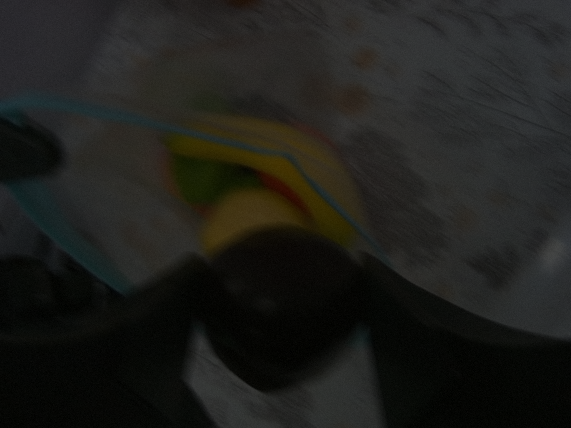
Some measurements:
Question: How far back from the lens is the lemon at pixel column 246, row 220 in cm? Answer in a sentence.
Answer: It's about 22.1 cm away.

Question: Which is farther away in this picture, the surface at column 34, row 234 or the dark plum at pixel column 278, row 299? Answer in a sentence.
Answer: The surface at column 34, row 234 lies farther out.

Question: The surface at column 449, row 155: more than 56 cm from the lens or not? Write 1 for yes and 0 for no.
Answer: 0

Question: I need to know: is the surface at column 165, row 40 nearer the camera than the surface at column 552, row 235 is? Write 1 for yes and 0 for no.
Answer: 0

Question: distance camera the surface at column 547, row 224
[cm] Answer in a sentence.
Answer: I'd say 23.9 cm.

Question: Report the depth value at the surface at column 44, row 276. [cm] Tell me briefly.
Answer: Approximately 40.7 cm.

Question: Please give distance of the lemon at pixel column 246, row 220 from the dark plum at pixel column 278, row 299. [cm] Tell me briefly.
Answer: Somewhere around 11.6 cm.

